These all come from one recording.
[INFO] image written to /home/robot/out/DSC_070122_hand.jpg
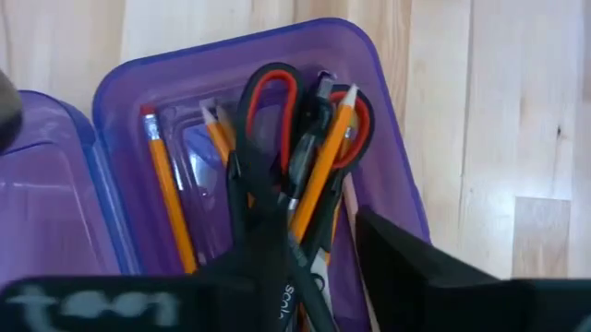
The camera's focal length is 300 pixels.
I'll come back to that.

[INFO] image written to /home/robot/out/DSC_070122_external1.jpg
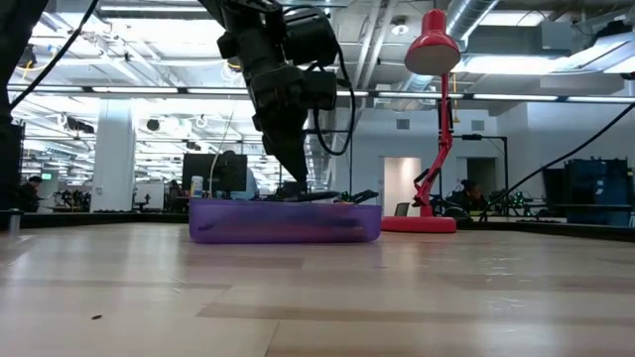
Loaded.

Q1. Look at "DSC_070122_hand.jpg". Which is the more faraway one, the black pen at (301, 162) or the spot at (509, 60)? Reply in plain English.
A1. Of the two, the black pen at (301, 162) and the spot at (509, 60), the farther is the spot at (509, 60).

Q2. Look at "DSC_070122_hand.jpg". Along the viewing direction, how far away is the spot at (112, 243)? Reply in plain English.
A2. Seen from the camera, the spot at (112, 243) lies at a depth of 0.148m.

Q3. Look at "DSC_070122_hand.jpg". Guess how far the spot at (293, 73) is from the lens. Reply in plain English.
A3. Along the camera's viewing axis, the spot at (293, 73) is 0.154m out.

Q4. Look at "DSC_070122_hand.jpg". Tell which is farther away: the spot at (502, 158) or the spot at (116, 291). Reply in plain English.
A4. Of the spot at (502, 158) and the spot at (116, 291), the more remote from the camera is the spot at (502, 158).

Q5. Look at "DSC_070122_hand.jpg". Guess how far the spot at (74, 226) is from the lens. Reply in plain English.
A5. Relative to the camera, the spot at (74, 226) sits at a depth of 0.160m.

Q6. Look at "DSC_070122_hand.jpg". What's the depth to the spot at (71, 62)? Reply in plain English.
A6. The camera is separated from the spot at (71, 62) by 0.165m.

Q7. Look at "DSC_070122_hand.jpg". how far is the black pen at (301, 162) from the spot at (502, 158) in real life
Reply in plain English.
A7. From the spot at (502, 158) to the black pen at (301, 162) it is 0.155m.

